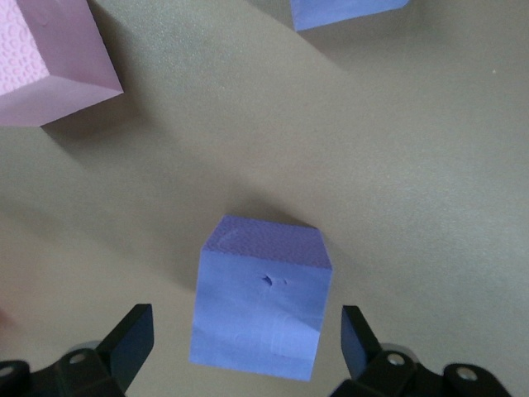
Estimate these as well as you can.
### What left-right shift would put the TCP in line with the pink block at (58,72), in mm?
78 to the left

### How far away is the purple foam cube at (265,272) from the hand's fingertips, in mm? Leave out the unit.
40

